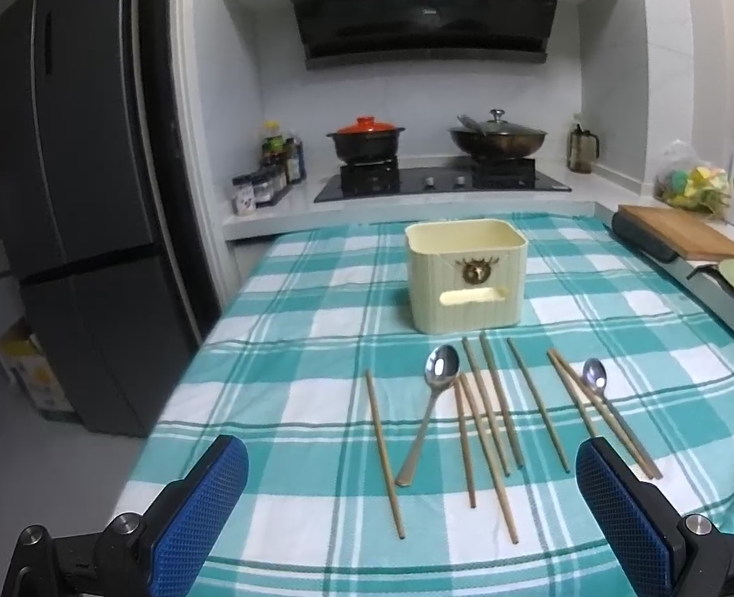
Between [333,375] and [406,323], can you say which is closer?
[333,375]

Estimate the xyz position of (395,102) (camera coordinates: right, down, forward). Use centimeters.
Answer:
(9.3, -74.2, 135.8)

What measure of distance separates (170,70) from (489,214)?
0.89 m

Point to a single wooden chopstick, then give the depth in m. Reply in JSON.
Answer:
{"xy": [542, 410], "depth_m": 0.380}

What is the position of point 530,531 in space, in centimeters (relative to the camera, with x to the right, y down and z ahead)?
(13.0, 19.0, 26.1)

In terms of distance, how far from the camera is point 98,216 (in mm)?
956

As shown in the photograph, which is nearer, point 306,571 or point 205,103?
point 306,571

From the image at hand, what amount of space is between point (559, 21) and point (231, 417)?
1.67 meters

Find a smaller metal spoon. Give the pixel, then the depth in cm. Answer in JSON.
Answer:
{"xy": [596, 378], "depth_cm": 39.9}

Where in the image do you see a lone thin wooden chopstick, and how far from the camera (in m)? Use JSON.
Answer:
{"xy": [383, 454], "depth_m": 0.361}

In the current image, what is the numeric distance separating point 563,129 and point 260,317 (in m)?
1.38

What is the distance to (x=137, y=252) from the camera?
100.2 centimetres

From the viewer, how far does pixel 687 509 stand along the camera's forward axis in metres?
0.23

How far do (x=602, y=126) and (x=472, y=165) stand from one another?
0.53 metres

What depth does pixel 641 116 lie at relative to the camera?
0.89 meters

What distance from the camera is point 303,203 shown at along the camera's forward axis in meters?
1.10

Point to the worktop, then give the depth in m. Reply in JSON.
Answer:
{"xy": [299, 352], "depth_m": 0.539}

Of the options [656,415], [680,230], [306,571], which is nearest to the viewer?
[306,571]

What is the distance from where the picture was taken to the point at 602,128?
114.8 cm

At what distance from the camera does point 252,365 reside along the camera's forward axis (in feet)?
1.72

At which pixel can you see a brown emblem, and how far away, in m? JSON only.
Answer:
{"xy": [467, 276], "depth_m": 0.498}

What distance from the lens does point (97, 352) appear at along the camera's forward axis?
118.7 centimetres
